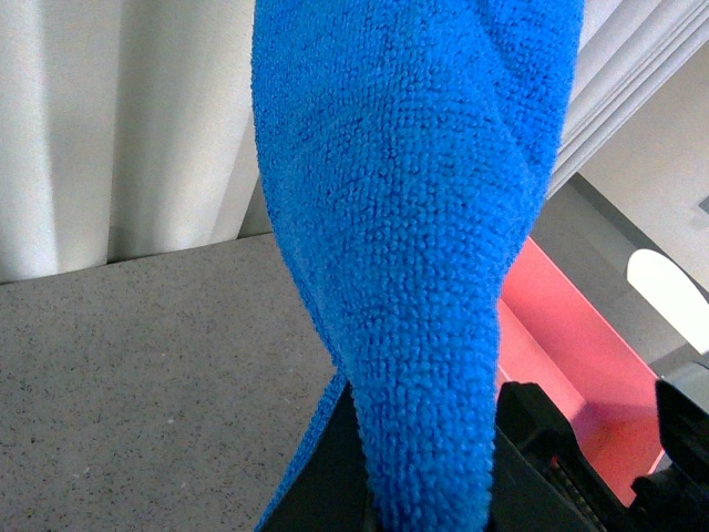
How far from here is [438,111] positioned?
71mm

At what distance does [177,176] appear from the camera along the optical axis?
1.384ft

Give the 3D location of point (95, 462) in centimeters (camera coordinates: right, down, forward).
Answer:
(-20.6, 15.1, 34.9)

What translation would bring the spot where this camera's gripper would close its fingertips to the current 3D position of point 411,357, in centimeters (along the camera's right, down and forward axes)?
(-0.1, -1.0, -4.0)

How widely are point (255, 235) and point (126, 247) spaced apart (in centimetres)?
17.2

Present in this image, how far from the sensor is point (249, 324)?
0.509m

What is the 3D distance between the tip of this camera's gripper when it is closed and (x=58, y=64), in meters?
0.298

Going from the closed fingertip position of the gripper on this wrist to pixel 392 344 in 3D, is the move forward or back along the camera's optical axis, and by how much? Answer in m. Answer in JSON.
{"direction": "back", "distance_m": 0.038}

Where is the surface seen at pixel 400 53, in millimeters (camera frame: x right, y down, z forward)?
(8, -38, 77)

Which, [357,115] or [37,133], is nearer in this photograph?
[357,115]

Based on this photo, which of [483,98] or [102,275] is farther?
[102,275]

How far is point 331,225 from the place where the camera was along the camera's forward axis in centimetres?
7.5

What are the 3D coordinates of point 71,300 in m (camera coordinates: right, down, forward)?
(-0.281, 0.028, 0.437)

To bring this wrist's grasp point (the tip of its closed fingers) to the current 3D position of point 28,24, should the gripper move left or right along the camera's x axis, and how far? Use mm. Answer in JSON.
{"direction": "left", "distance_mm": 192}

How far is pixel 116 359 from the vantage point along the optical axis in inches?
16.37

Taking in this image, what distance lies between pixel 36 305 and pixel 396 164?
46.9 cm

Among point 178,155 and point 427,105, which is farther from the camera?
point 178,155

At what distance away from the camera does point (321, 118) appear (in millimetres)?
85

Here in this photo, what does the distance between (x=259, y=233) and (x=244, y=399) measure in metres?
0.247

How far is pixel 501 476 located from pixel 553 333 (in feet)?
1.969

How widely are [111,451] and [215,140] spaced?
0.278 meters

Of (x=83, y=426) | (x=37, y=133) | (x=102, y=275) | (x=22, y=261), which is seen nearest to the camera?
(x=37, y=133)

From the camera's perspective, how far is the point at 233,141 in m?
0.403

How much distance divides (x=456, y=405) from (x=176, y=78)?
38.0 centimetres

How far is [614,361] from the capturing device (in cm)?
55.4

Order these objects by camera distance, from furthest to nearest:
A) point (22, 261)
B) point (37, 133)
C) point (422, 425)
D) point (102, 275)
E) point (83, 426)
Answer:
point (102, 275)
point (22, 261)
point (83, 426)
point (37, 133)
point (422, 425)

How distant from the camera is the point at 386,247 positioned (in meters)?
0.067
